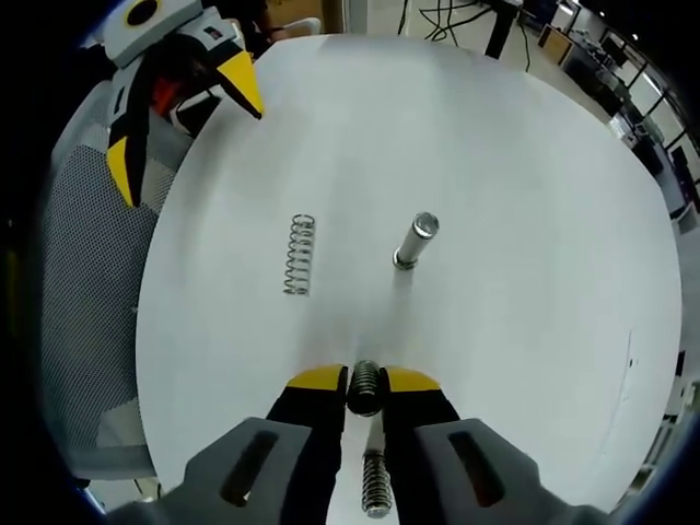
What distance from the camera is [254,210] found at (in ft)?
0.537

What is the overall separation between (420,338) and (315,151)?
16.5 centimetres

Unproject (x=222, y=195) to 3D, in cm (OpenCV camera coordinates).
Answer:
(-11.8, -6.2, 16.9)

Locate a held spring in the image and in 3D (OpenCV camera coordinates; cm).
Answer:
(365,392), at (0.3, 5.6, 9.4)

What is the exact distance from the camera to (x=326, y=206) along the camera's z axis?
162mm

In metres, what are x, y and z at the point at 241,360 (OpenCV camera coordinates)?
(-0.083, 0.065, 0.139)

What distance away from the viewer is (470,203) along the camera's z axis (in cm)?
16.0

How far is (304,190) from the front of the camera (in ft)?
0.543

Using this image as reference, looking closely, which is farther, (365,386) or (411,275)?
(411,275)

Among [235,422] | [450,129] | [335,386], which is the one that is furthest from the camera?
[450,129]

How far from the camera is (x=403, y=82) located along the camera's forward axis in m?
0.197

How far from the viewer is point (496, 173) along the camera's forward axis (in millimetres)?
166

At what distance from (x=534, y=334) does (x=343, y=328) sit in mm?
145

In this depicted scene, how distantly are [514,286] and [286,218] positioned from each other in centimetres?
17.7

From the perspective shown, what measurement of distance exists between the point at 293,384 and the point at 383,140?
186 mm

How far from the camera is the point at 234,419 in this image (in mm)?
128

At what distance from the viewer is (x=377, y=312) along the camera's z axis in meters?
0.144

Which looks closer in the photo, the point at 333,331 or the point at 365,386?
the point at 365,386
